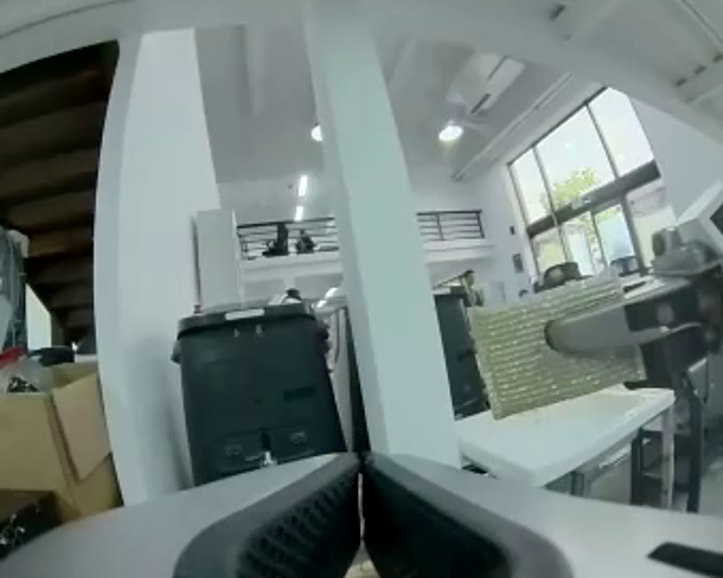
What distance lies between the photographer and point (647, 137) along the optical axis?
155.08 inches

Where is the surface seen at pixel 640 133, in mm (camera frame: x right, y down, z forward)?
(4661, -2639, 4119)

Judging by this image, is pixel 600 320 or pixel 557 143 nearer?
pixel 600 320

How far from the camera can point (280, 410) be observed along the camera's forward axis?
3.620 feet

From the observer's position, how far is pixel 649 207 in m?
4.349

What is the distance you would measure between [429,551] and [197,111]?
3.532 m

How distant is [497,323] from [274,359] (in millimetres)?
1021

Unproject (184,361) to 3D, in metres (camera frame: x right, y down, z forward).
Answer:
(-0.650, 0.264, 1.083)

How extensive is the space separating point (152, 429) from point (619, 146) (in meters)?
7.113

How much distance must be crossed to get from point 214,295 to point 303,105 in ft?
12.120

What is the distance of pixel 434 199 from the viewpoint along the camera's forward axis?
262.52 inches

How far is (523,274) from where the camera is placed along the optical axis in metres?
6.773

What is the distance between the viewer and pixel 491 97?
16.949 ft

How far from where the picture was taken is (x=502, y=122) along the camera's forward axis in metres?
5.695

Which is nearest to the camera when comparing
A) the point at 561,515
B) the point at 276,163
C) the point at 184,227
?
the point at 561,515

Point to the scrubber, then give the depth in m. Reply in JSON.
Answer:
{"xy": [553, 348], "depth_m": 0.218}

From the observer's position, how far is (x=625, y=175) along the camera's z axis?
4586mm

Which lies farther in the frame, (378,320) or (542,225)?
(542,225)
